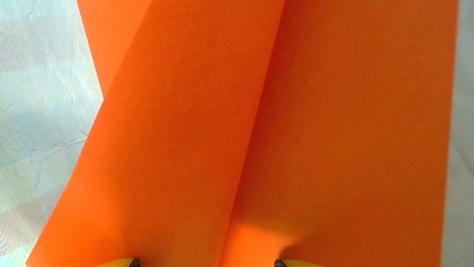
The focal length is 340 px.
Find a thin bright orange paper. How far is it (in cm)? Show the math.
Pixel: (272, 122)
Edges: (91, 132), (445, 157)
Size in pixels = sqrt((445 - 91)^2 + (157 - 132)^2) = 355 px
Real size ≈ 7.9 cm
Distance = focal length * real size / size in pixels = 340 * 7.9 / 355 = 7.6 cm
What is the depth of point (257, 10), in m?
0.07
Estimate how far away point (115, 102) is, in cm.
8.7
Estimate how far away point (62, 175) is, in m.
0.17
